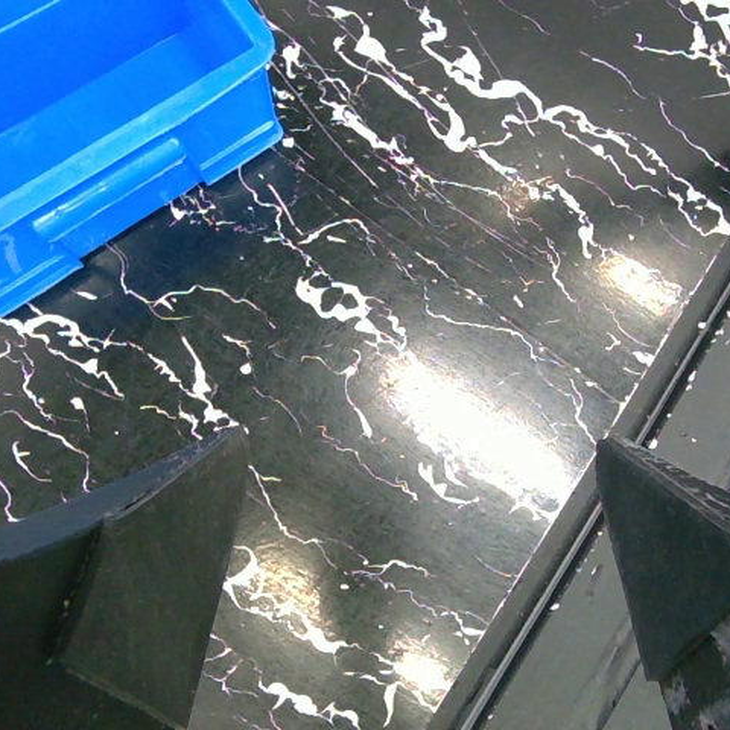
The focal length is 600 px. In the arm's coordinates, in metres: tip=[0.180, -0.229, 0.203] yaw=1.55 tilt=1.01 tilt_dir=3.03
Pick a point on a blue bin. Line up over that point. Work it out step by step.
Blue bin: pixel (90, 110)
Going straight down, the gripper lands at: (379, 451)
Error right in the image ~ -0.169 m
Error up in the image ~ 0.188 m
Image right, in the arm's axes = (cos(yaw), sin(yaw)) = (cos(1.55), sin(1.55)) = (0.021, 1.000)
Image up, in the arm's axes = (-sin(yaw), cos(yaw)) = (-1.000, 0.021)
Move = error right * image right + error up * image up = -0.169 * (0.021, 1.000) + 0.188 * (-1.000, 0.021) = (-0.192, -0.165) m
Target = tip + move = (0.180, -0.229) + (-0.192, -0.165) = (-0.012, -0.394) m
Length of the move = sqrt((-0.192)**2 + (-0.165)**2) = 0.253 m
Lined up to begin with (within 0.02 m)? 0.253 >= 0.02, so no
